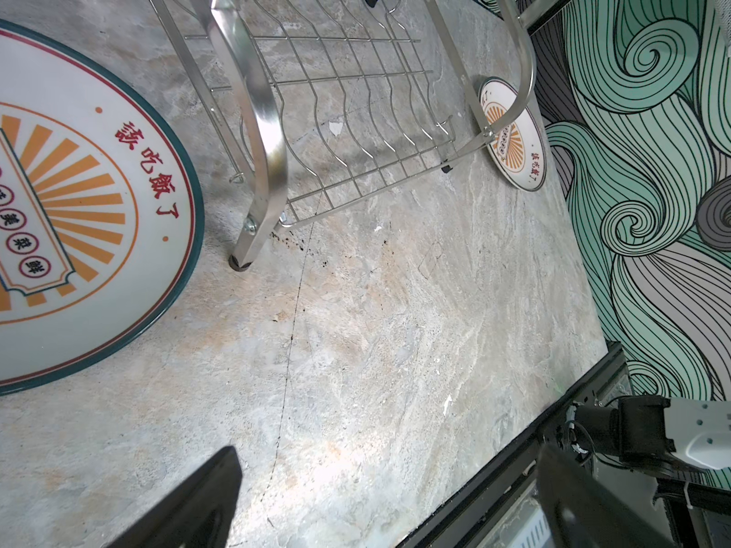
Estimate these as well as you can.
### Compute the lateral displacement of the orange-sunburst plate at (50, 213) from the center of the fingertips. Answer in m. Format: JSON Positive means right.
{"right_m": -0.206}

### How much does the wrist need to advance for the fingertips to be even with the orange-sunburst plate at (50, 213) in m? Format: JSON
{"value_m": 0.128}

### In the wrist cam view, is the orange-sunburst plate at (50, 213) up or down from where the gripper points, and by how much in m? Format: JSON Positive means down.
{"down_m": -0.037}

